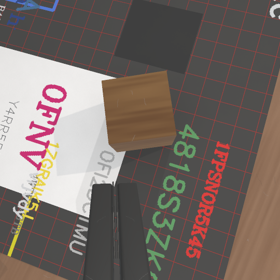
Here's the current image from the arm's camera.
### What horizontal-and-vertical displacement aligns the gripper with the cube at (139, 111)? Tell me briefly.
1.7 centimetres right and 1.6 centimetres up, roughly.

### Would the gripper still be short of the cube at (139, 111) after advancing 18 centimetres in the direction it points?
nope

